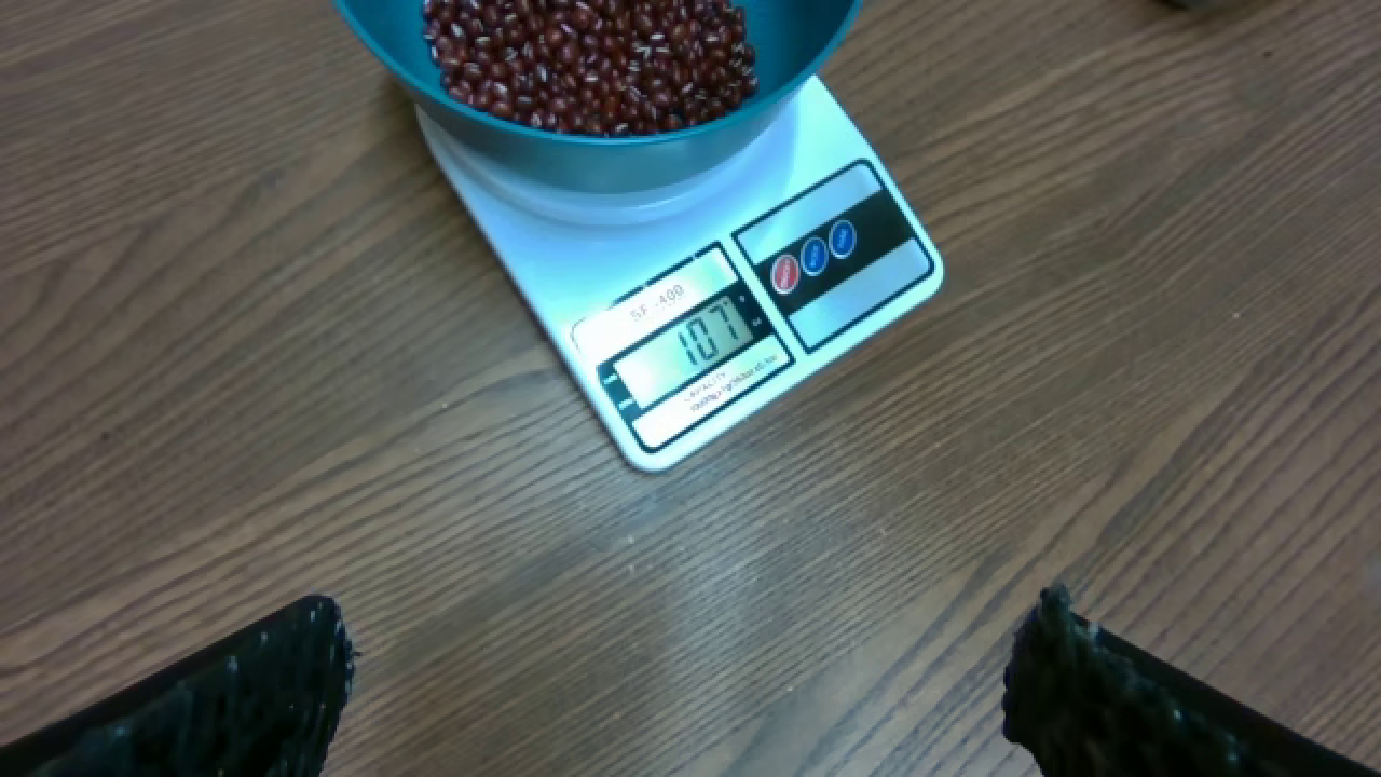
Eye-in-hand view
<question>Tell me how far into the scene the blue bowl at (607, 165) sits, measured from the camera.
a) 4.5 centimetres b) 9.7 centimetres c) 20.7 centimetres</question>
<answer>c</answer>
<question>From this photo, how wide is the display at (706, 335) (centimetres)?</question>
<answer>2.0 centimetres</answer>
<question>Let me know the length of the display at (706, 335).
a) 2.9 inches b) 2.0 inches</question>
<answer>b</answer>
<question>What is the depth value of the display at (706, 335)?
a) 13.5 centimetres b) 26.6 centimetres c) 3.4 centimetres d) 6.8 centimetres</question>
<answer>b</answer>
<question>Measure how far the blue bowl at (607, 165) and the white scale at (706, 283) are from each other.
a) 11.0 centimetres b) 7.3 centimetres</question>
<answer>b</answer>
